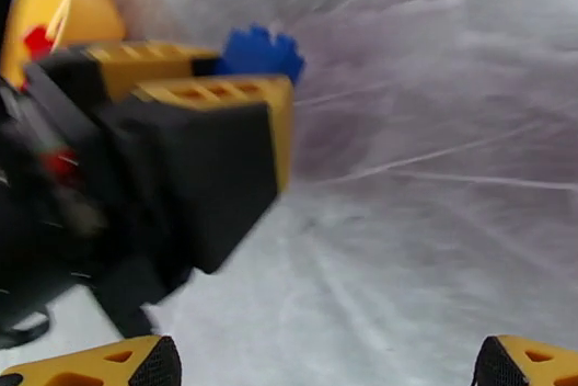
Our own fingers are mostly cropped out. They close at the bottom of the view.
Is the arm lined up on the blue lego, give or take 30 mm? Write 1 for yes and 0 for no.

0

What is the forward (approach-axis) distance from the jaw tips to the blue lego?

111 mm

